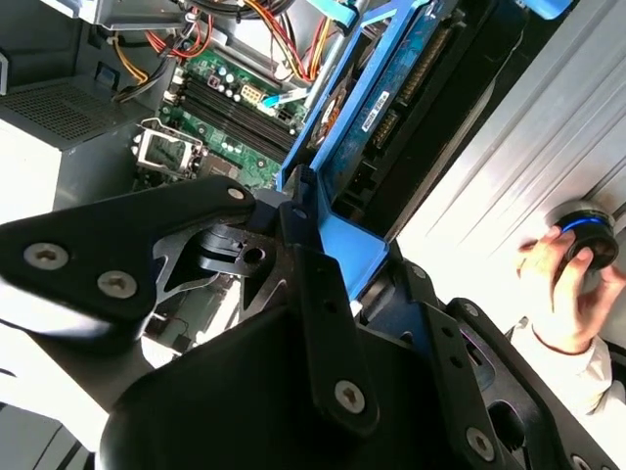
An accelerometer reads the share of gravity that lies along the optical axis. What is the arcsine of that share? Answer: Around 60 degrees
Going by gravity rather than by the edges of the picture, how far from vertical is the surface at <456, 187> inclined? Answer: Around 90 degrees
